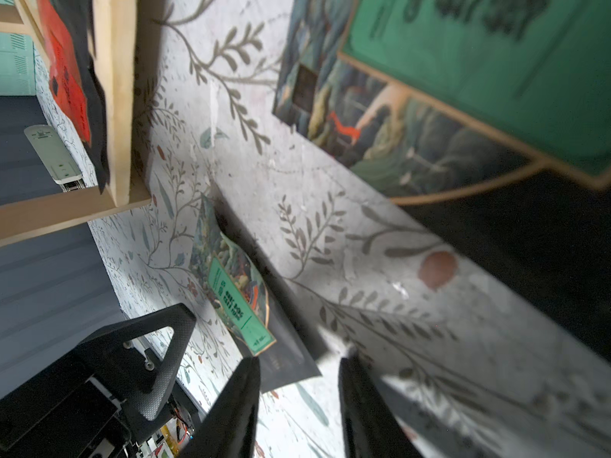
- what depth is pixel (487,238) at
I need it in millimetres. Reply in plain English.
- The depth of pixel (487,238) is 51mm.
- What is the distance between the camera and pixel (304,21)? I need it in millimetres. Reply in plain English.
- The scene depth at pixel (304,21) is 63mm.
- How far into the scene is pixel (223,113), counting from the camera? I need it in millimetres. Reply in plain English.
- Relative to the camera, pixel (223,113) sits at a depth of 99mm.
- Report the depth value at pixel (105,52). I need it in millimetres. Reply in plain English.
- The estimated depth of pixel (105,52) from the camera is 97mm.
- how far away is pixel (122,237) from the camera in this shot
I need it in millimetres. Reply in plain English.
- Along the camera's viewing axis, pixel (122,237) is 318mm out.
- Along the viewing direction, how far away is pixel (271,74)? I need it in millimetres. Reply in plain English.
- In this image, the depth of pixel (271,74) is roughly 78mm.
